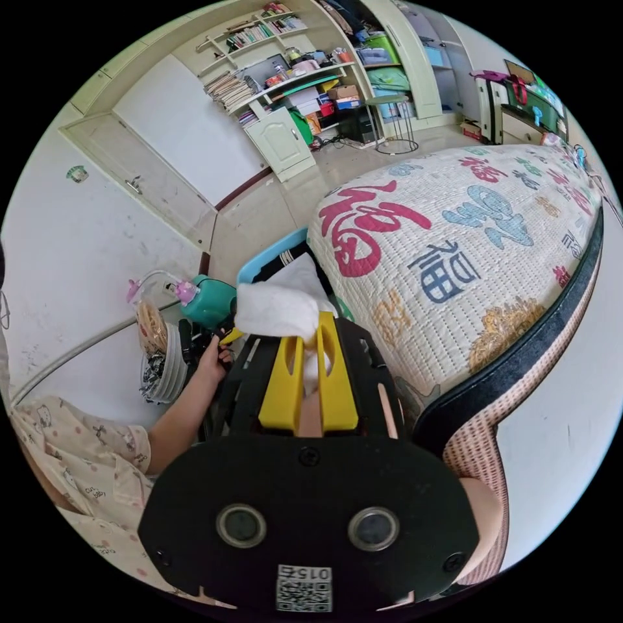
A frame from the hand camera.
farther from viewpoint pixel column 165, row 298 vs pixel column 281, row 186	Pixel column 281, row 186
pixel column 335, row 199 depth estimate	36.7 cm
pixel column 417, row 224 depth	25.5 cm
